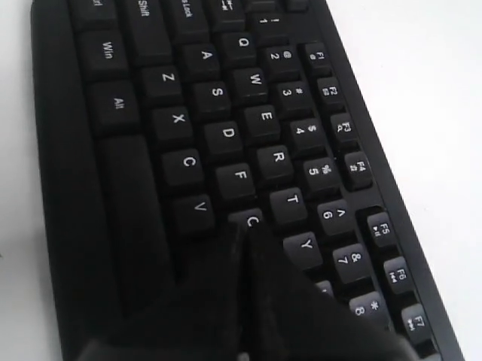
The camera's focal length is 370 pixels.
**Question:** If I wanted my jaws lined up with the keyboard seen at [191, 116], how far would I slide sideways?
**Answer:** 21 millimetres to the left

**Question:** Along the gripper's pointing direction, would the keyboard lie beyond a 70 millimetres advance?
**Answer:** no

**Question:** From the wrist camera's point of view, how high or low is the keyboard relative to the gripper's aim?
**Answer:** 38 millimetres up

